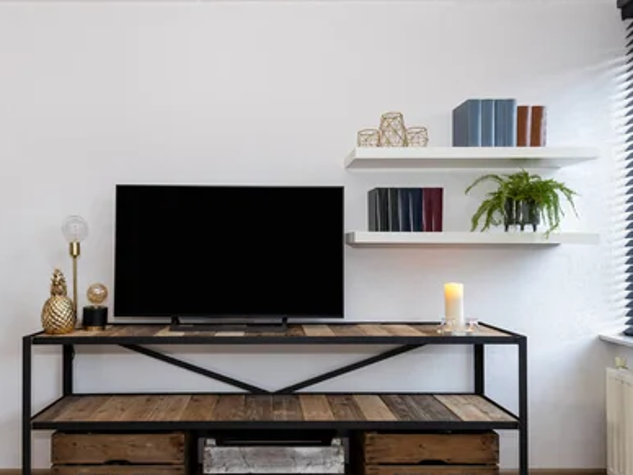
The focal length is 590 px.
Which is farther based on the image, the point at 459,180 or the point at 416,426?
the point at 459,180

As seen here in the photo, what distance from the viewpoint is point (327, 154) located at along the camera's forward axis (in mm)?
2671

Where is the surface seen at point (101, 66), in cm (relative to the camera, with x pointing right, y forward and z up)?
(-97, 260, 77)

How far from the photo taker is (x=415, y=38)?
2741mm

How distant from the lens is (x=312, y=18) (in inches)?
106

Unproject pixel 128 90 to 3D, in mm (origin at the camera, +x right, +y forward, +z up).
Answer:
(-851, 2607, 662)

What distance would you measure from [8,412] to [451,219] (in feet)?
7.10

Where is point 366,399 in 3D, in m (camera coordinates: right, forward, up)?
(0.21, 2.52, -0.69)

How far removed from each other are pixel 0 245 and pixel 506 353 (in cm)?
233

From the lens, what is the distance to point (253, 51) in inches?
105

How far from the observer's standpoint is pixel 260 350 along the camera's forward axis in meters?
2.62

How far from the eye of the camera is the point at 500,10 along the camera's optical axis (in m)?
2.78

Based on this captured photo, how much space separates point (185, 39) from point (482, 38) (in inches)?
52.9

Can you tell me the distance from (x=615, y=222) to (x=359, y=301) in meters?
1.20

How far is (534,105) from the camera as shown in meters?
2.74

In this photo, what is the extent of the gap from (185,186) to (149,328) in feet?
2.00

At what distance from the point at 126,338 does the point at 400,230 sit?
1.18m

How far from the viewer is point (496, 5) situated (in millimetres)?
2778

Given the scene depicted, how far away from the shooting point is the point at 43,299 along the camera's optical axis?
8.29 ft
